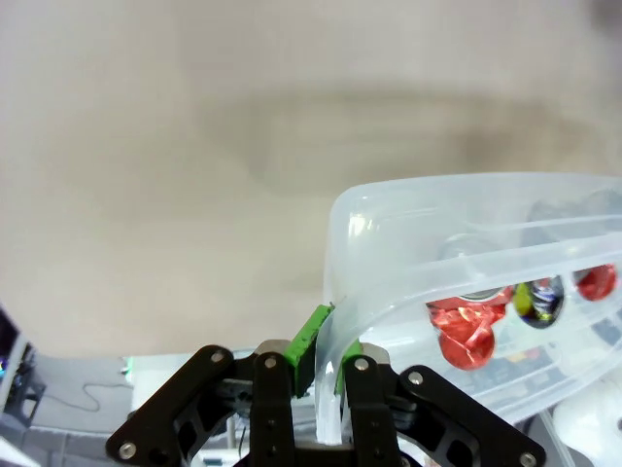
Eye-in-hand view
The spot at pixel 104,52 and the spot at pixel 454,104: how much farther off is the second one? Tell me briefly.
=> By about 7.4cm.
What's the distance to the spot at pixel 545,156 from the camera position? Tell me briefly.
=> 34.4cm from the camera.
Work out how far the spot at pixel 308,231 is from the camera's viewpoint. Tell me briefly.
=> Its depth is about 35.9cm.
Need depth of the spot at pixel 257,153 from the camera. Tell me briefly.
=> Depth: 30.0cm.
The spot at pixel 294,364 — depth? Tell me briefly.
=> The spot at pixel 294,364 sits about 11.3cm away.
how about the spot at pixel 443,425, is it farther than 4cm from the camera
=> Yes.
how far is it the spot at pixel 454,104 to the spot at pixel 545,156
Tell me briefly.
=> Close to 15.3cm.
